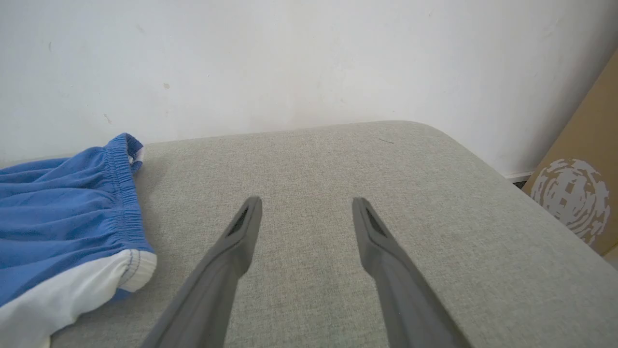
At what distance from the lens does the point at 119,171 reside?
0.210 meters

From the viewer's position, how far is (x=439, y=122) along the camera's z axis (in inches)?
21.33

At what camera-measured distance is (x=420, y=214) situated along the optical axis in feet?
0.675

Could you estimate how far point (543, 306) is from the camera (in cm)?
14.1

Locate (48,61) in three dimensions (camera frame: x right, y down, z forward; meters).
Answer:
(-0.407, -0.177, 0.354)

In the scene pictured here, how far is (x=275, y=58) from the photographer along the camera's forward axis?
1.331 ft

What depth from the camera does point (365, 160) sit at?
0.276 m

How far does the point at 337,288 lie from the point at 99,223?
6.68 inches

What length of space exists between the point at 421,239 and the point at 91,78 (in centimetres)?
52.6

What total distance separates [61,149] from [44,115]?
0.237ft

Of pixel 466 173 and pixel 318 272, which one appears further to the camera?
pixel 466 173

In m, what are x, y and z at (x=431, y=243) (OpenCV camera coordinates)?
(0.095, 0.054, 0.179)

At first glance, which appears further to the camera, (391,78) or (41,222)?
(391,78)

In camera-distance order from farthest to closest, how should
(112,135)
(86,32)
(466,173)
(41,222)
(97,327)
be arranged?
(112,135) → (86,32) → (466,173) → (41,222) → (97,327)

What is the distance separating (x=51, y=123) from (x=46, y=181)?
34.4 cm

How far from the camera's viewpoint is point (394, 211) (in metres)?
0.207

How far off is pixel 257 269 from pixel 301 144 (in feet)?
0.607

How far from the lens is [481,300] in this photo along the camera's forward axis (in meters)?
0.144

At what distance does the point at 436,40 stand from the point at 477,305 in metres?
0.450

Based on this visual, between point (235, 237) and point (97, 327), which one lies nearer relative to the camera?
point (235, 237)

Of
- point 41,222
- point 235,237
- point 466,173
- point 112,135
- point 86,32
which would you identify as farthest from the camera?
point 112,135

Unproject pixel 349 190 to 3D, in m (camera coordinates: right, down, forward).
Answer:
(0.041, 0.016, 0.229)

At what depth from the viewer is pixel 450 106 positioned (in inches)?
20.39
